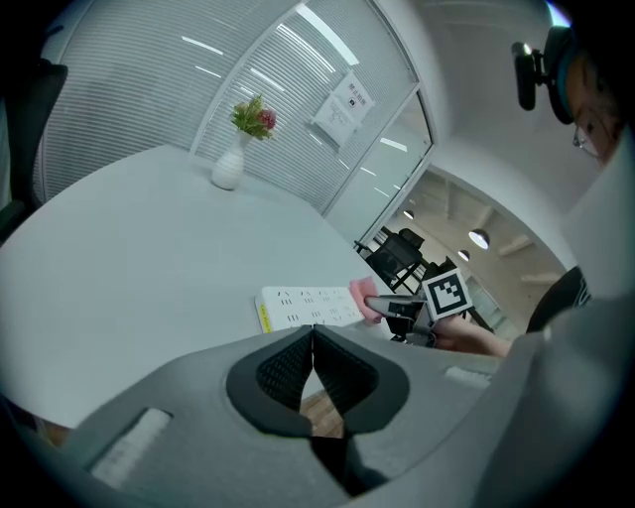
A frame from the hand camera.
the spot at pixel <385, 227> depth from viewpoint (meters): 2.21
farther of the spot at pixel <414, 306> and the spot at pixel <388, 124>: spot at pixel <388, 124>
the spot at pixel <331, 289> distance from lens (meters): 0.30
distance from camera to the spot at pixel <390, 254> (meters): 1.79
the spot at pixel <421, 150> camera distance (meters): 1.62
